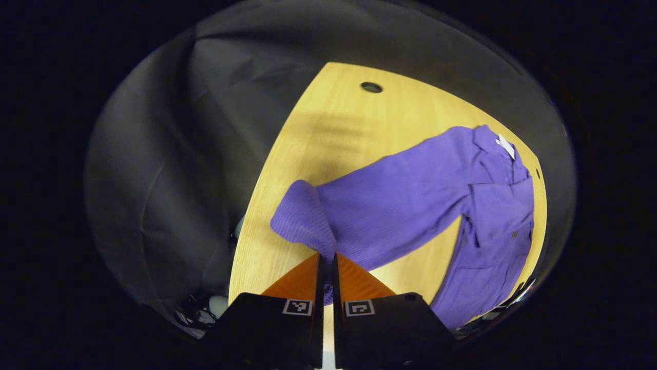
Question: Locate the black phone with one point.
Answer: There isn't a black phone in this view.

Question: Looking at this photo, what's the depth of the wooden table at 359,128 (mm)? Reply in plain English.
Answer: About 257 mm from the camera.

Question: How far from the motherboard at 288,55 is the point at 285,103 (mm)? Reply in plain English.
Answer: The camera can't see the motherboard from here.

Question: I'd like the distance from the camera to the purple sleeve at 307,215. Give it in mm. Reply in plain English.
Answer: Depth: 179 mm.

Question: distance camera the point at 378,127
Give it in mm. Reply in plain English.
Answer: Estimated at 259 mm.

